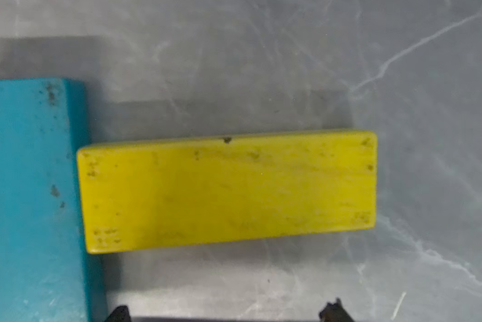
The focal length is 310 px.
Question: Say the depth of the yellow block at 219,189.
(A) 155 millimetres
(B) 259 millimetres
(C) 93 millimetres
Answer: C

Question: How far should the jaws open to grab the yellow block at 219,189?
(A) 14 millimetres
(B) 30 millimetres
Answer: B

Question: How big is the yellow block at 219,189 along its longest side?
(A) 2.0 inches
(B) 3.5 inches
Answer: B

